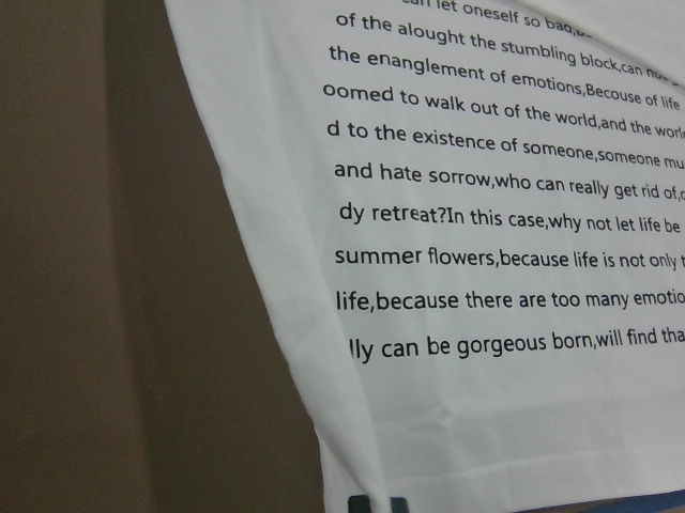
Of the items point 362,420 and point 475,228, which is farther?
point 475,228

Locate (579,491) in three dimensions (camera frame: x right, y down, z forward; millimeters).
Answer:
(118, 116, 248)

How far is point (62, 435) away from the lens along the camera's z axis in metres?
0.19

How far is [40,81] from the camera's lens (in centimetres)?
21.9

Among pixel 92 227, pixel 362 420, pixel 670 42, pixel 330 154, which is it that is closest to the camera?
pixel 362 420

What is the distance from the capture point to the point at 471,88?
0.29 metres

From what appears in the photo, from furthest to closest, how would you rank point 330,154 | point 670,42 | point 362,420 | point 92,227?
point 670,42 → point 330,154 → point 92,227 → point 362,420

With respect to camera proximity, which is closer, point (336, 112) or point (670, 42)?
point (336, 112)

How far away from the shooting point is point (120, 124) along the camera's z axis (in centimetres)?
22.5

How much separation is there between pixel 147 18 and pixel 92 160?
0.08 metres

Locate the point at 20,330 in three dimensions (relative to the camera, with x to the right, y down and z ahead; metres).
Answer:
(-0.126, 0.028, 0.194)

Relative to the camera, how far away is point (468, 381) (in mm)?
245

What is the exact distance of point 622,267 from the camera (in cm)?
29.4

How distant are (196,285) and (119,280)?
0.03 metres

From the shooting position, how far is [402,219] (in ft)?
0.84

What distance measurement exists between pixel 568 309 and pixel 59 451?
0.827 feet

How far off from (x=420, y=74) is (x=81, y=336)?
219 mm

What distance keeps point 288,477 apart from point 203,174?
14.0cm

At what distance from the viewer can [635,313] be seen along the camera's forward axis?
28.8 centimetres

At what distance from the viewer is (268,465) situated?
8.23 inches

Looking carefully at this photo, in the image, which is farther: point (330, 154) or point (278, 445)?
point (330, 154)

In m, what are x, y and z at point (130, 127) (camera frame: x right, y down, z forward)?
(-0.097, -0.060, 0.226)

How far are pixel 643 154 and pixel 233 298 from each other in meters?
0.28
